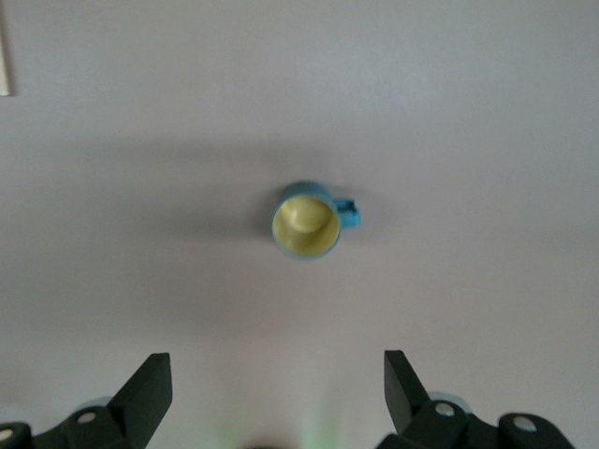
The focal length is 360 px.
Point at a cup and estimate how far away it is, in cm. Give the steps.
Position in the image: (309, 224)
Edge pixels: (296, 257), (329, 193)
Size in the image = √((329 - 296)² + (257 - 193)²) = 72 px
Physical size ≈ 9.5 cm
Depth = focal length × physical size / size in the image = 360 × 9.5 / 72 = 47.5 cm
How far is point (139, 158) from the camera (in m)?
0.50
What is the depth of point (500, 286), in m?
0.54
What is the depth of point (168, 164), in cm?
50.3
